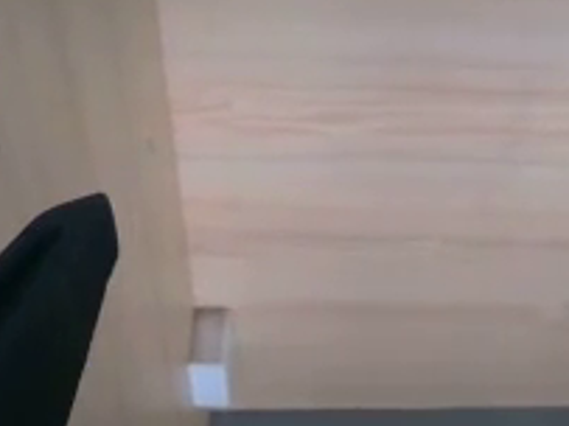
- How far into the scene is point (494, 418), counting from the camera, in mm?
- 1222mm
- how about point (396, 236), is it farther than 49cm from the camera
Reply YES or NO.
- YES
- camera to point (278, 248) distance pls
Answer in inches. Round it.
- 41in
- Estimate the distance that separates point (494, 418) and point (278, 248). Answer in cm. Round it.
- 42cm
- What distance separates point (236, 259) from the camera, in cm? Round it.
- 105cm
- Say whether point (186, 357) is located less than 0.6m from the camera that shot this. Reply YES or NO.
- NO
